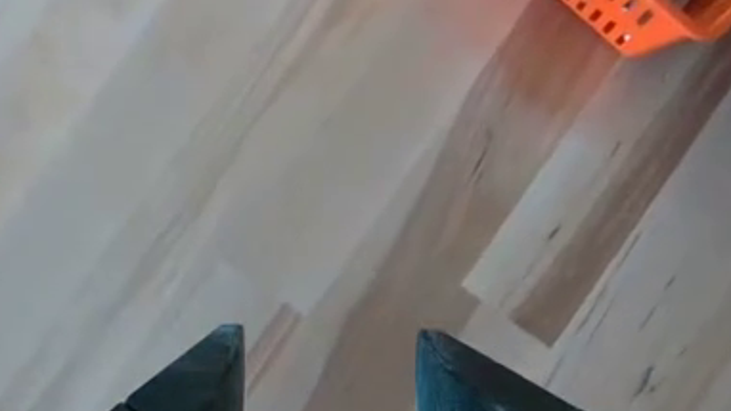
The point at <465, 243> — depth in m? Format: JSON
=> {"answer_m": 0.267}
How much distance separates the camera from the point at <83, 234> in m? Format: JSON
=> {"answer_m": 0.261}
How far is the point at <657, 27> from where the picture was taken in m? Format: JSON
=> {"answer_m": 0.239}
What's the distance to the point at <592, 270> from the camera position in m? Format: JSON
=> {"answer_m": 0.267}
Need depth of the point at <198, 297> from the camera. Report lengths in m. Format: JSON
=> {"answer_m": 0.259}
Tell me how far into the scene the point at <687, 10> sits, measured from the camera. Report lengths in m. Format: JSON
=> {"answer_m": 0.271}
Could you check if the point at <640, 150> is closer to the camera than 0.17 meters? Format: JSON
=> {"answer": false}
